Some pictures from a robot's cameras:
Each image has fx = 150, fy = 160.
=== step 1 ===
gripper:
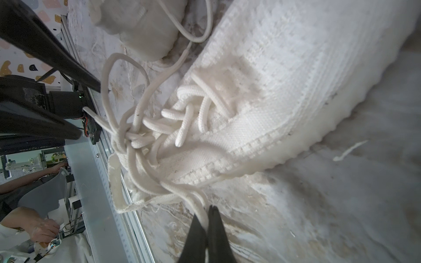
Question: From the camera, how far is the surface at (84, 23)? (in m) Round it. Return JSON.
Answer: {"estimate_m": 0.34}

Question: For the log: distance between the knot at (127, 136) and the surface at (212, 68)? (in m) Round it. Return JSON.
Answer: {"estimate_m": 0.06}

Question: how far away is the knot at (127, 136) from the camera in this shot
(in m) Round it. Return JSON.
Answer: {"estimate_m": 0.09}

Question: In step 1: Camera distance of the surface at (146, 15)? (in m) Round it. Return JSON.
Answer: {"estimate_m": 0.12}

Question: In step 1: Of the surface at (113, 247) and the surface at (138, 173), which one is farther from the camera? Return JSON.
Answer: {"estimate": "surface at (113, 247)"}

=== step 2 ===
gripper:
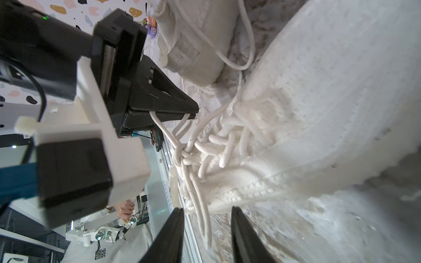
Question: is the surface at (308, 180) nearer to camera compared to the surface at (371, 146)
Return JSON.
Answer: {"estimate": false}

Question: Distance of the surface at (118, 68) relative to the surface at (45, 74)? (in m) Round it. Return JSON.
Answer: {"estimate_m": 0.05}

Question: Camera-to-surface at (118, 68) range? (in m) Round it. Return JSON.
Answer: {"estimate_m": 0.12}

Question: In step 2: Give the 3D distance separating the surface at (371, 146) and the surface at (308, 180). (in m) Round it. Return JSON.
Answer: {"estimate_m": 0.03}

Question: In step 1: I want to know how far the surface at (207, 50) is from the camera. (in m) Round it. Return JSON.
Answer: {"estimate_m": 0.08}

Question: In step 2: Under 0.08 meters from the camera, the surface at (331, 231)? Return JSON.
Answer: {"estimate": false}

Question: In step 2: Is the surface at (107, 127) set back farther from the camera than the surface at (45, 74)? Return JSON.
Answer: {"estimate": false}

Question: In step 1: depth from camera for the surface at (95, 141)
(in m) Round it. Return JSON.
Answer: {"estimate_m": 0.37}

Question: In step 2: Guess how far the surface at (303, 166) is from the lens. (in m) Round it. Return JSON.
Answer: {"estimate_m": 0.08}

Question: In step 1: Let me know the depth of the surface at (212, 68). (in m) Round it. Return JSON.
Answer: {"estimate_m": 0.08}

